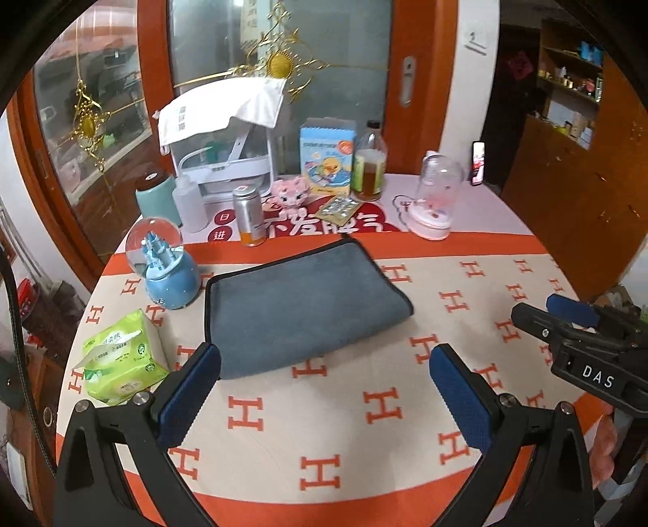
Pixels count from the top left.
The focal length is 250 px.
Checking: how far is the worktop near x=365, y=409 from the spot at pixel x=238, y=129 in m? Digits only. 0.575
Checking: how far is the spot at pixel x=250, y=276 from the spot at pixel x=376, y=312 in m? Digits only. 0.216
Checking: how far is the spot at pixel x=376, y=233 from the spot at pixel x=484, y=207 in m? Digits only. 0.410
